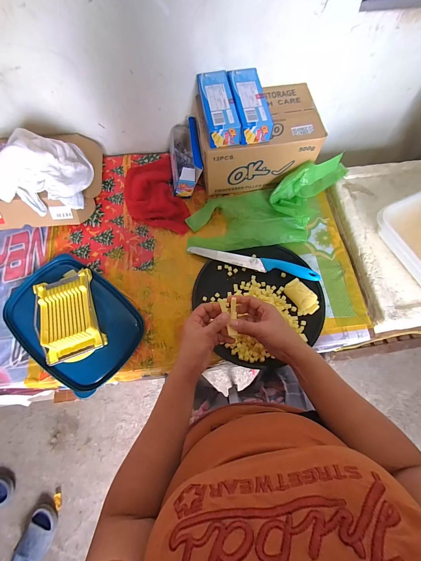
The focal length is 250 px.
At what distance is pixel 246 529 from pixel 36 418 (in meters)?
1.340

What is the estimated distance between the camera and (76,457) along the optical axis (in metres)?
1.114

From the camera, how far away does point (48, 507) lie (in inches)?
40.49

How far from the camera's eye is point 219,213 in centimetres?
67.2

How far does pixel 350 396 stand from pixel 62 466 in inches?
50.94

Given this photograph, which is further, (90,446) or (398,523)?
(90,446)

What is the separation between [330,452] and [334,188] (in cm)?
62.3

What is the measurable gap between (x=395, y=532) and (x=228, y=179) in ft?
2.135

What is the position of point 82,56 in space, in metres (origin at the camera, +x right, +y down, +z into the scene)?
(-0.271, -0.477, 0.533)

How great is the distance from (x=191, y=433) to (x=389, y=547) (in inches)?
12.85

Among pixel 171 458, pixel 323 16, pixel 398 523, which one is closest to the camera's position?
pixel 398 523

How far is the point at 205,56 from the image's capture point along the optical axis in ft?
1.810

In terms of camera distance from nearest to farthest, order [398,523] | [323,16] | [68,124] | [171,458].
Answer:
[398,523] → [171,458] → [323,16] → [68,124]

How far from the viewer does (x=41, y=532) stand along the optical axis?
0.980 metres

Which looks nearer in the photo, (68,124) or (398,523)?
(398,523)

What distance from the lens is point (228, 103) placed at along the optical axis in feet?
1.786

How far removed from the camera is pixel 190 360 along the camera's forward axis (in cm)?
40.9

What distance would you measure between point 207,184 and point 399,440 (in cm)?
62.8

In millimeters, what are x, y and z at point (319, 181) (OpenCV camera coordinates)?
(295, -268, 680)

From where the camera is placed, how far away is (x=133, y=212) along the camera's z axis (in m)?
0.672

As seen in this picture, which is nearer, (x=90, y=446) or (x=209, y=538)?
(x=209, y=538)

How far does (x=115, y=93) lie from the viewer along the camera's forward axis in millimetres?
602

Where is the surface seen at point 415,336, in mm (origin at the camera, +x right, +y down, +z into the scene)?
(715, 197, 875)
